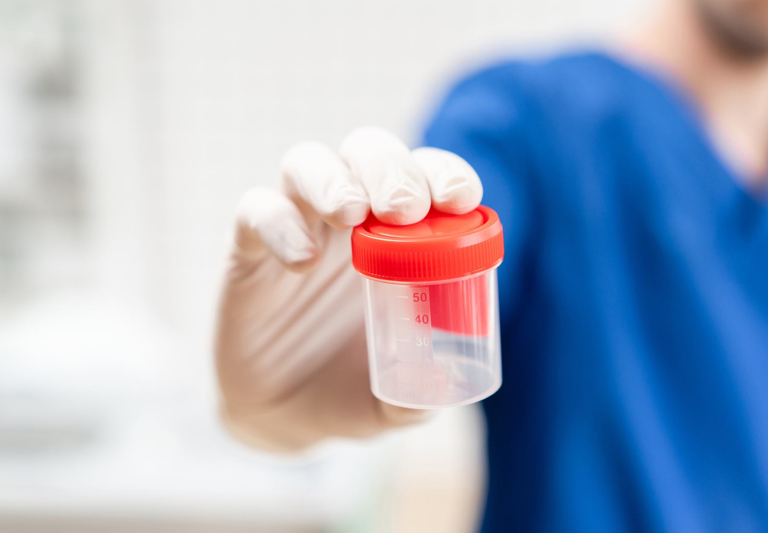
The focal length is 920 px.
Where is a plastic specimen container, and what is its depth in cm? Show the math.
Pixel: (432, 307)
Opposite edges: (430, 210), (434, 407)
Size in the image = sqrt((434 - 430)^2 + (407 - 210)^2) = 197 px
Real size ≈ 6.2 cm
Depth = focal length * real size / size in the image = 920 * 6.2 / 197 = 29.0 cm
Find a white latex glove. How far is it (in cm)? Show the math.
Pixel: (319, 286)
Opposite edges: (257, 445), (382, 130)
Size in the image = sqrt((382 - 257)^2 + (445 - 130)^2) = 339 px
Real size ≈ 13.0 cm
Depth = focal length * real size / size in the image = 920 * 13.0 / 339 = 35.3 cm
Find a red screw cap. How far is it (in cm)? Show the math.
Pixel: (429, 247)
Opposite edges: (352, 254), (502, 239)
Size in the image = sqrt((502 - 352)^2 + (254 - 239)^2) = 151 px
Real size ≈ 4.5 cm
Depth = focal length * real size / size in the image = 920 * 4.5 / 151 = 27.4 cm
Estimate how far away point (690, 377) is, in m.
0.432
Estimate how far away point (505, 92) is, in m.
0.461
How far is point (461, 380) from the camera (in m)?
0.297
